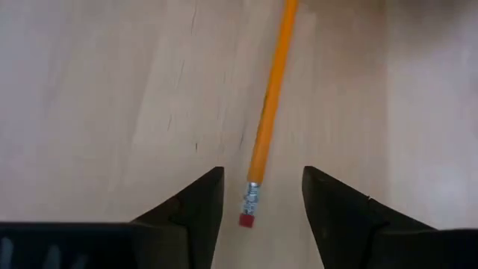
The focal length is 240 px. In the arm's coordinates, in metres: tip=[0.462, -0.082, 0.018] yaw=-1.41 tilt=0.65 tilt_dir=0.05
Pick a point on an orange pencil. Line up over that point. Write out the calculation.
Orange pencil: at (271, 100)
Where the gripper would land: (258, 183)
Offset right in the image ≈ 0.007 m
Offset up in the image ≈ 0.044 m
Image right, in the arm's axes = (cos(yaw), sin(yaw)) = (cos(-1.41), sin(-1.41)) = (0.160, -0.987)
Image up, in the arm's axes = (-sin(yaw), cos(yaw)) = (0.987, 0.160)
Move = offset right × image right + offset up × image up = 0.007 × (0.160, -0.987) + 0.044 × (0.987, 0.160) = (0.045, 0.000) m
Goal = tip + move = (0.462, -0.082) + (0.045, 0.000) = (0.507, -0.082) m
Length of the move = √(0.045² + 0.000²) = 0.045 m
Lined up already (within 0.02 m)? 0.045 ≥ 0.02, so no
